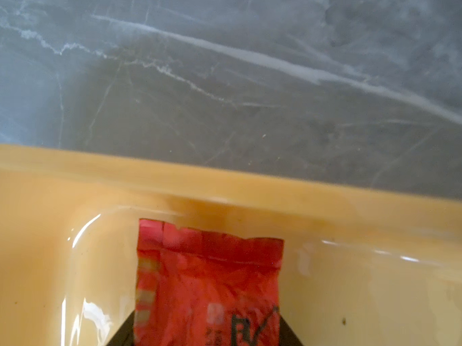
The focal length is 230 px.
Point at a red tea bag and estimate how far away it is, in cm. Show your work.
Pixel: (206, 326)
Opposite edges: (136, 306), (278, 313)
Size in pixels = √((278 - 136)² + (313 - 306)²) = 142 px
Real size ≈ 4.2 cm
Depth = focal length × real size / size in pixels = 230 × 4.2 / 142 = 6.8 cm
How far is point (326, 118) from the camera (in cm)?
9.9
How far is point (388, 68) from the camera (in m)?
0.094
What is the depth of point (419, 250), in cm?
8.8
